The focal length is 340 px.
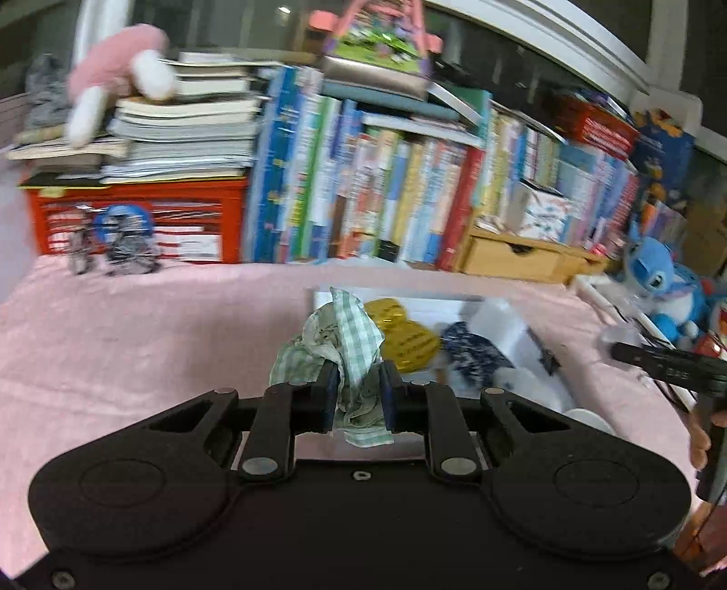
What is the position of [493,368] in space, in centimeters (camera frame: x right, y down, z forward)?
(14.9, 9.3, 35.5)

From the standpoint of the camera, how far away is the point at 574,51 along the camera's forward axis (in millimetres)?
539

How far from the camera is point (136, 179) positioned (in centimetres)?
35.1

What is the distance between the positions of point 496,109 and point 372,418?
575mm

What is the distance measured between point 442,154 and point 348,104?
7.02 inches

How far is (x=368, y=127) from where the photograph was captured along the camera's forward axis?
1.511 ft

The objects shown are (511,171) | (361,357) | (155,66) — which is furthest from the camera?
(511,171)

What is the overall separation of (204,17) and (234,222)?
0.51 meters

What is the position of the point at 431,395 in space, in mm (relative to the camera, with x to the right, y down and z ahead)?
(21, 32, 94)

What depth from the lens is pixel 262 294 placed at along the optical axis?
0.43 meters

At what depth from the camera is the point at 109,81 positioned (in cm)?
28.0

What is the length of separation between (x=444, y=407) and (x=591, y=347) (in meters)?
0.55

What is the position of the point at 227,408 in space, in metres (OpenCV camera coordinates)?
(-0.036, 0.034, 0.084)

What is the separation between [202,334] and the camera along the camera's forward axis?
35.0cm

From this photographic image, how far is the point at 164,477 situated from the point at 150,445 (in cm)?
1.2

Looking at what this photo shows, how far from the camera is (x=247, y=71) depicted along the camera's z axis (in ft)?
1.17

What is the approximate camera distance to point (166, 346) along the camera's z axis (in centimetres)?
32.2

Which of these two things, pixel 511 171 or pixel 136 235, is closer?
pixel 136 235

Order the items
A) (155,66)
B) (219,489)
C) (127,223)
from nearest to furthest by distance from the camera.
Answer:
(219,489) → (155,66) → (127,223)

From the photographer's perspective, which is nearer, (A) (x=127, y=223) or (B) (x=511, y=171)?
(A) (x=127, y=223)

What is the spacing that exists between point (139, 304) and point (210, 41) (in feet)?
1.87

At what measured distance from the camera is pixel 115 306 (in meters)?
0.35

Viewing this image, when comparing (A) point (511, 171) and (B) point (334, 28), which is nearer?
(B) point (334, 28)
